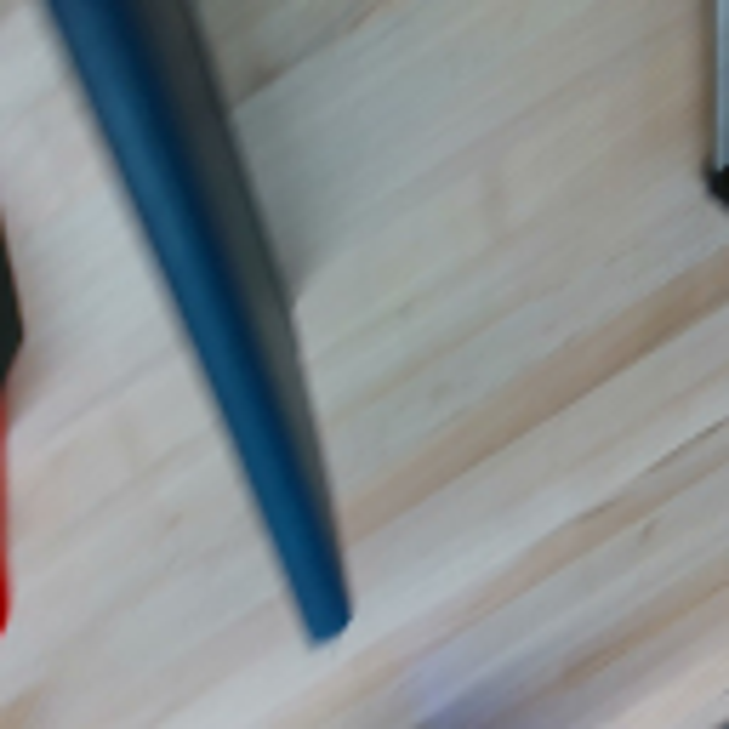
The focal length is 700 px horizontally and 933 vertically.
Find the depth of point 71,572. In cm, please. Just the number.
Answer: 39.7
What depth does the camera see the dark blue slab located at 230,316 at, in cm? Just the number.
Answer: 19.3
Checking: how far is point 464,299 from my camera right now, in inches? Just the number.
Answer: 15.1
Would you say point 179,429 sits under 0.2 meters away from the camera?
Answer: no
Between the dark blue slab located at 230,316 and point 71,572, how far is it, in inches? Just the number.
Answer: 10.2
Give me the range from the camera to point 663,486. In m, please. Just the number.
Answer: 0.494
